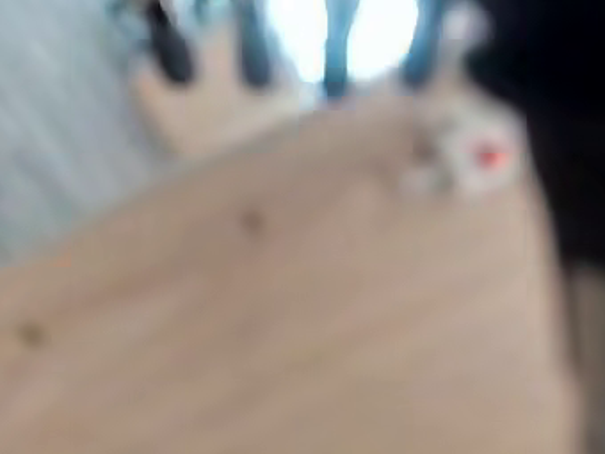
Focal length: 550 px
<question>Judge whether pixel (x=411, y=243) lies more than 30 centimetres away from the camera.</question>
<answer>no</answer>
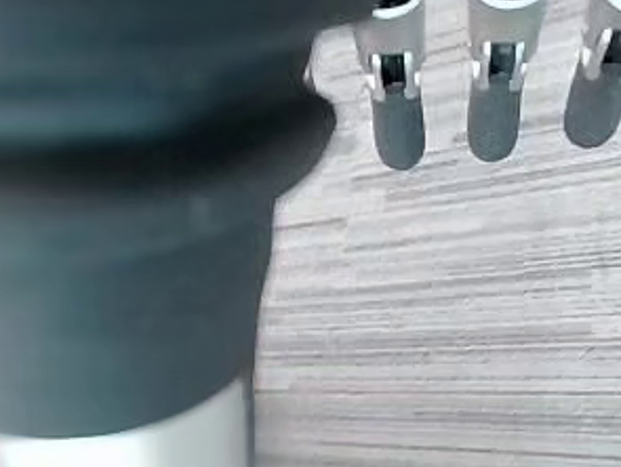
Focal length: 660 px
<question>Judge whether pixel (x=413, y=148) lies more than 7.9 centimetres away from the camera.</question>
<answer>yes</answer>
